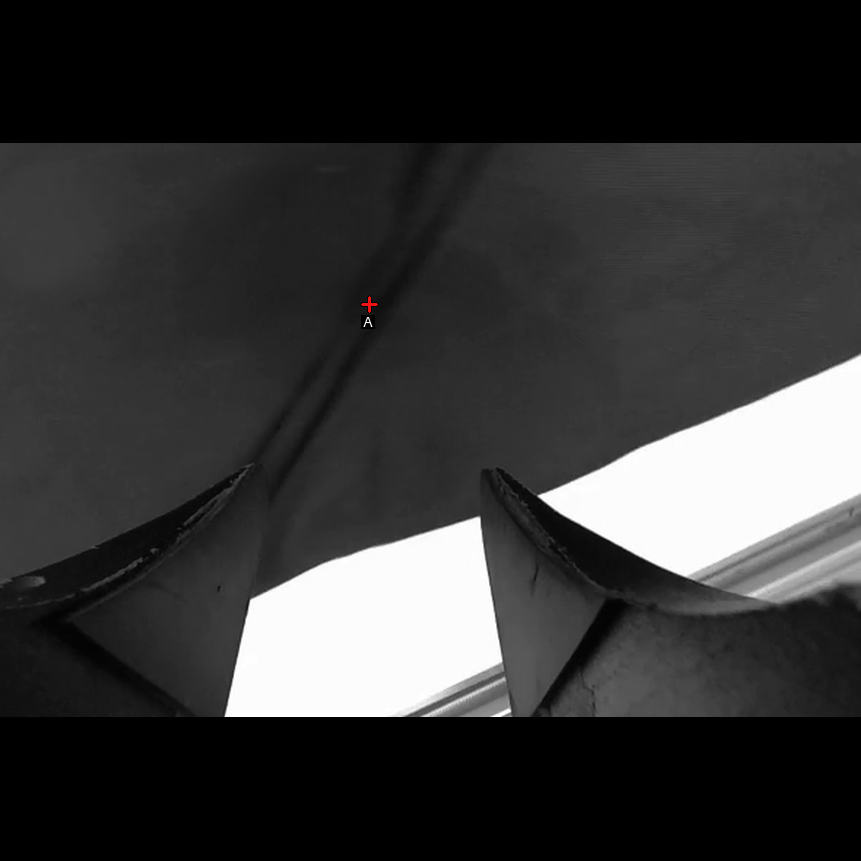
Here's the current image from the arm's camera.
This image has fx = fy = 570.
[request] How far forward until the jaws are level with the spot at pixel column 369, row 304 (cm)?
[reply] 6.9 cm
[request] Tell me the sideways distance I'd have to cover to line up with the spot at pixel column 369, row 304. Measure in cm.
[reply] left 0.4 cm
